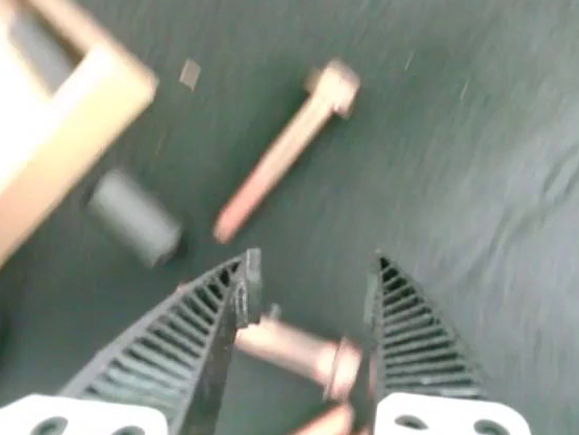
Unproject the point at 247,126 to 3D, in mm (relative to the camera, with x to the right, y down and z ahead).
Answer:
(-14, -31, 161)

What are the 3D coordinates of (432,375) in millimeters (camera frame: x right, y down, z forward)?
(25, 28, 85)

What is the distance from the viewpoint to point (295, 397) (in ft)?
0.537

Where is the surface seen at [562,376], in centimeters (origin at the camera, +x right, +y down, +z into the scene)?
(8.9, 5.1, 15.6)

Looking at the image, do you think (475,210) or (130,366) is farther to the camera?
(475,210)

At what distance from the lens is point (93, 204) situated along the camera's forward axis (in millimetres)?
168

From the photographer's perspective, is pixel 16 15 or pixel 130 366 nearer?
pixel 130 366

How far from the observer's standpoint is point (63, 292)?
171 mm

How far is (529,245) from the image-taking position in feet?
0.505

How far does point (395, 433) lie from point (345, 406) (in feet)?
0.312

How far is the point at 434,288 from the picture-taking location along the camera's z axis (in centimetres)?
15.7

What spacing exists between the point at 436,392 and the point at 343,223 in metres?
0.082

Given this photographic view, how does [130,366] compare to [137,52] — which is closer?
[130,366]

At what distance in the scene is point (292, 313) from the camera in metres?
0.163

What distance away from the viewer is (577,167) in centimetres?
15.1

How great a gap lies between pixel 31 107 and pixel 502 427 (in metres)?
0.178

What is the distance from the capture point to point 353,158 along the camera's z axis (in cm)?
15.9

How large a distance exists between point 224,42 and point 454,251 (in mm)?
104

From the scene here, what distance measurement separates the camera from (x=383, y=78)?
0.512 feet

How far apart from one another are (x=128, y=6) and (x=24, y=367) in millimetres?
135
